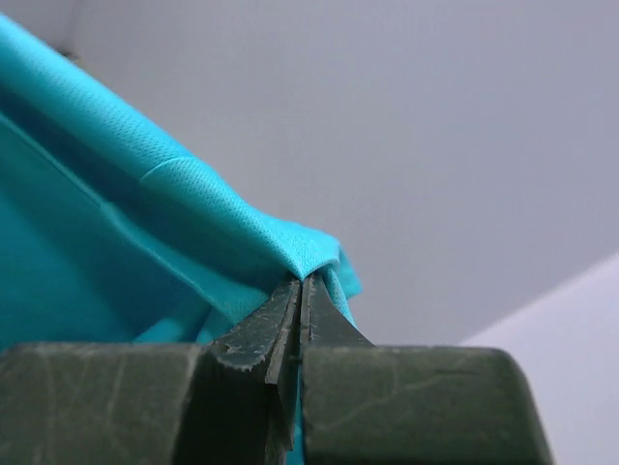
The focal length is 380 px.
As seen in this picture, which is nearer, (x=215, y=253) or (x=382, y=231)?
(x=215, y=253)

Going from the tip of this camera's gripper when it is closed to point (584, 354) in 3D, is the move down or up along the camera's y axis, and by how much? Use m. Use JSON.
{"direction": "down", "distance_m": 0.154}

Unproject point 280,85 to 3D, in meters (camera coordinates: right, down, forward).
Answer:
(-0.073, -0.292, 0.768)

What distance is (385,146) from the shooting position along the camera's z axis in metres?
0.73

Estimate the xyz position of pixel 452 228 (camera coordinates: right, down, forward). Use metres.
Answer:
(0.260, -0.005, 0.733)

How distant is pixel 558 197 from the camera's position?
633 millimetres

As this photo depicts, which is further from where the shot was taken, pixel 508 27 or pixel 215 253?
pixel 508 27

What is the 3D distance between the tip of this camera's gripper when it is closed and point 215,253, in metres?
0.04

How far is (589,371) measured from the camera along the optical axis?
496 millimetres

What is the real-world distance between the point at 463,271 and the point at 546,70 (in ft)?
1.24

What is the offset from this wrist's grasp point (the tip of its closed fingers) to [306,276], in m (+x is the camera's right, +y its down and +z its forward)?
(0.001, -0.002, -0.013)

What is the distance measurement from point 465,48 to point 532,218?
30.9 centimetres

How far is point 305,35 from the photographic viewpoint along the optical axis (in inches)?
27.87

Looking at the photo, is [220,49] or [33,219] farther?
[220,49]

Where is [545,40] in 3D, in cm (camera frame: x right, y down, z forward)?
(33.9, -28.2, 55.8)

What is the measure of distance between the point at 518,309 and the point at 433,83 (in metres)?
0.46

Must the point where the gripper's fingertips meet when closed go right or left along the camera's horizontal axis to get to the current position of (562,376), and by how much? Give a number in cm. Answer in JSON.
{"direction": "right", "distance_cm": 34.8}

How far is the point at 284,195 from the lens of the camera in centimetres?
87.0

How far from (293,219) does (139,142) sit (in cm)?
75.0

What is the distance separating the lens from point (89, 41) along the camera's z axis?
0.94 meters

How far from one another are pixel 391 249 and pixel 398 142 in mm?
226

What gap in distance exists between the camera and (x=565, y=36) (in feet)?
1.79

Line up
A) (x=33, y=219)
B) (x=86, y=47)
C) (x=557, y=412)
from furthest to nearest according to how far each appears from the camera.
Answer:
(x=86, y=47) → (x=557, y=412) → (x=33, y=219)

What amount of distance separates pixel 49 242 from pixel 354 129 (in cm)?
62.5

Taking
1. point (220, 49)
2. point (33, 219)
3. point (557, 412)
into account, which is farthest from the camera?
point (220, 49)

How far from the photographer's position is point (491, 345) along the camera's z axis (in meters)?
0.72

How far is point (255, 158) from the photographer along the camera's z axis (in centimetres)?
86.5
